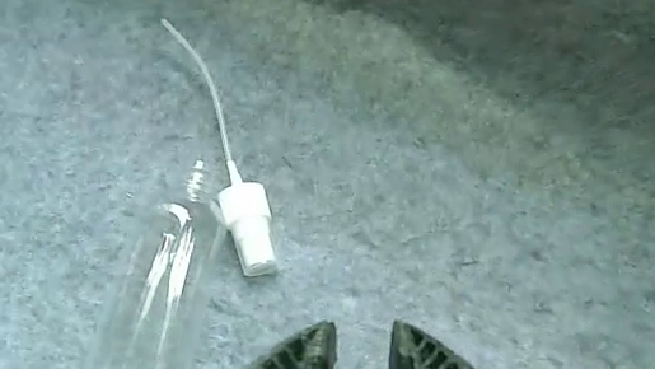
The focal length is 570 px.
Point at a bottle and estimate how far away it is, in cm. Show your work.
Location: (139, 363)
Edge pixels: (126, 272), (206, 296)
Apparent size = √((206 - 126)² + (296 - 272)²) = 84 px
Real size ≈ 4.2 cm
Distance from the camera = focal length × real size / apparent size = 570 × 4.2 / 84 = 28.5 cm
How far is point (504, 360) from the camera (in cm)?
26.9
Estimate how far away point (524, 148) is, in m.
0.306
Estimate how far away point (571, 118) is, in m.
0.312
